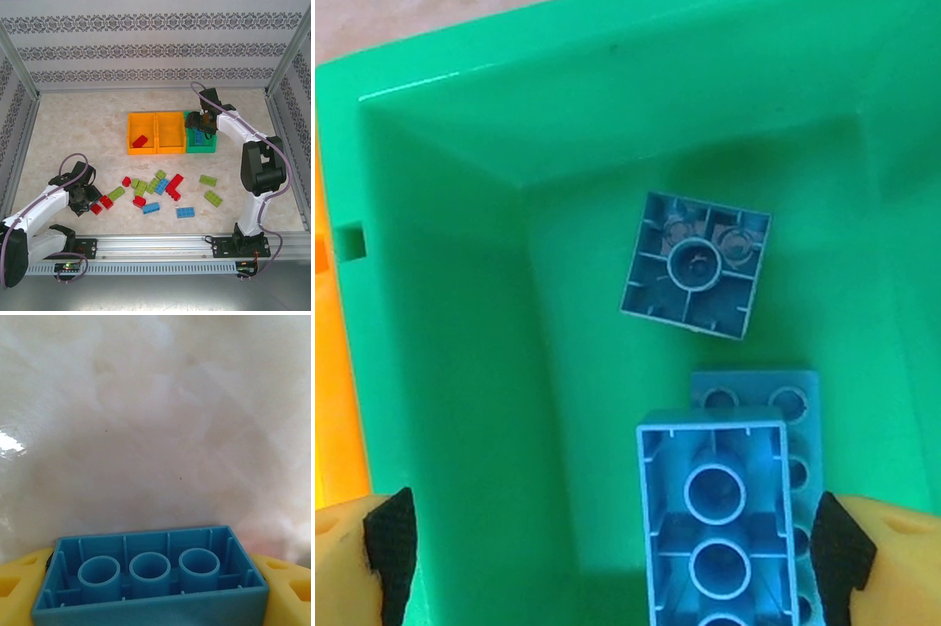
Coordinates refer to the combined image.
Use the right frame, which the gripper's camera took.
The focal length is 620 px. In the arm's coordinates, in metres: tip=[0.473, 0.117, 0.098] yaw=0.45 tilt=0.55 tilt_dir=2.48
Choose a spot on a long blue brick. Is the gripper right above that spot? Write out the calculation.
Long blue brick: at (715, 536)
Going straight down, the gripper lands at: (659, 465)
Gap right in the picture ≈ 0.012 m
Gap up in the picture ≈ -0.014 m
Picture right, in the arm's axes = (cos(yaw), sin(yaw)) = (cos(0.45), sin(0.45)) = (0.900, 0.435)
Picture up, in the arm's axes = (-sin(yaw), cos(yaw)) = (-0.435, 0.900)
Move = gap right × picture right + gap up × picture up = 0.012 × (0.900, 0.435) + (-0.014) × (-0.435, 0.900) = (0.017, -0.007) m
Target = tip + move = (0.473, 0.117) + (0.017, -0.007) = (0.490, 0.110) m
Distance to move = √(0.017² + (-0.007)²) = 0.018 m
Lined up (within 0.02 m)? 0.018 < 0.02, so yes
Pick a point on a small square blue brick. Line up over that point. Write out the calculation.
Small square blue brick: at (694, 267)
Going straight down, the gripper lands at: (659, 465)
Gap right in the picture ≈ 0.005 m
Gap up in the picture ≈ 0.044 m
Picture right, in the arm's axes = (cos(yaw), sin(yaw)) = (cos(0.45), sin(0.45)) = (0.900, 0.435)
Picture up, in the arm's axes = (-sin(yaw), cos(yaw)) = (-0.435, 0.900)
Move = gap right × picture right + gap up × picture up = 0.005 × (0.900, 0.435) + 0.044 × (-0.435, 0.900) = (-0.015, 0.042) m
Target = tip + move = (0.473, 0.117) + (-0.015, 0.042) = (0.458, 0.159) m
Distance to move = √((-0.015)² + 0.042²) = 0.045 m
Already lined up (within 0.02 m)? 0.045 ≥ 0.02, so no
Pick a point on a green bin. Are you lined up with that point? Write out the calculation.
Green bin: at (454, 304)
Going straight down, the gripper lands at: (659, 465)
Gap right in the picture ≈ -0.043 m
Gap up in the picture ≈ 0.035 m
Picture right, in the arm's axes = (cos(yaw), sin(yaw)) = (cos(0.45), sin(0.45)) = (0.900, 0.435)
Picture up, in the arm's axes = (-sin(yaw), cos(yaw)) = (-0.435, 0.900)
Move = gap right × picture right + gap up × picture up = -0.043 × (0.900, 0.435) + 0.035 × (-0.435, 0.900) = (-0.054, 0.013) m
Target = tip + move = (0.473, 0.117) + (-0.054, 0.013) = (0.419, 0.130) m
Distance to move = √((-0.054)² + 0.013²) = 0.056 m
Lined up (within 0.02 m)? 0.056 ≥ 0.02, so no
